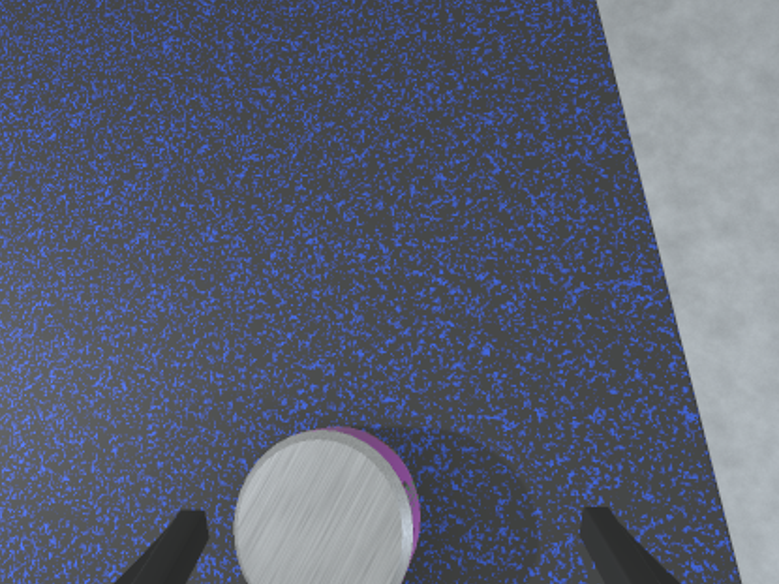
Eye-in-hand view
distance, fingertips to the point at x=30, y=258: 32.2 centimeters
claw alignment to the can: Left: 2.8 centimeters, then down: 6.6 centimeters
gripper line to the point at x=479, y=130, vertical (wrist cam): Up: 11.0 centimeters
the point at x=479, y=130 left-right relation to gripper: Right
